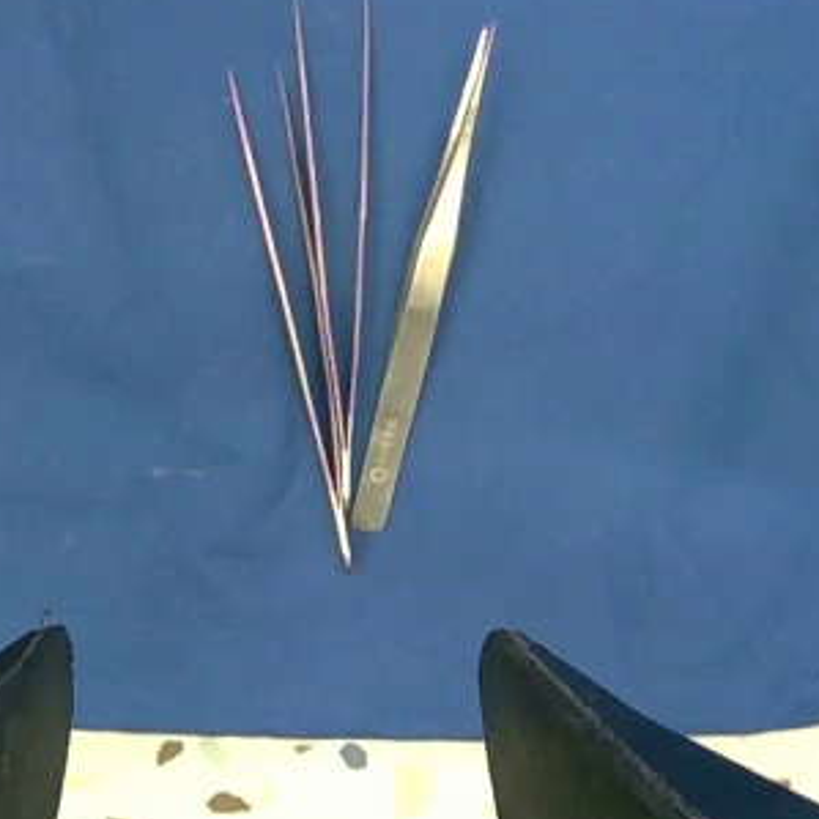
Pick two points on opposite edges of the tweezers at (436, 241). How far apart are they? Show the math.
Physical size ≈ 13.2 cm
Endpoints: (366, 529), (489, 26)
Size in pixels = √((489 - 366)² + (529 - 26)²) = 518 px
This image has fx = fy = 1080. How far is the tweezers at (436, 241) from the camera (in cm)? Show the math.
Distance = focal length × physical size / size in pixels = 1080 × 13.2 / 518 = 27.5 cm
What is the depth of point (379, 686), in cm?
31.5
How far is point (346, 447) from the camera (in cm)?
29.1
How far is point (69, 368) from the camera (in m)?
0.288
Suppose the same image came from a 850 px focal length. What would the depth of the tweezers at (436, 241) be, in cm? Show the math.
Distance = focal length × physical size / size in pixels = 850 × 13.2 / 518 = 21.7 cm
